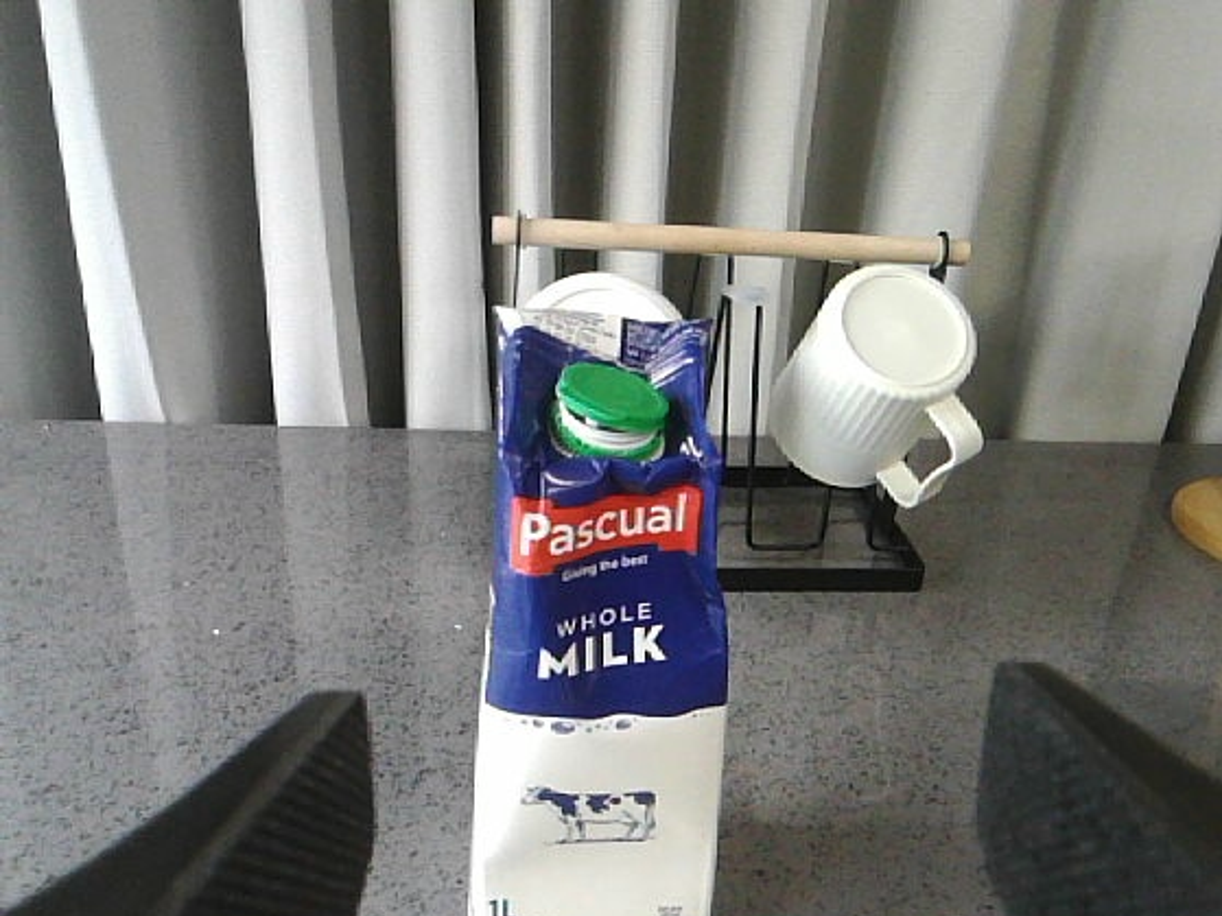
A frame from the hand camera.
To grasp the cup at pixel 877,370, what opening width is needed, in mm? Roughly is fine.
Answer: A grasp on the cup at pixel 877,370 requires a jaw opening of about 99 mm.
What distance separates the cup at pixel 877,370 from the camera, in mm? Roughly is fine.
Answer: The camera is separated from the cup at pixel 877,370 by 496 mm.
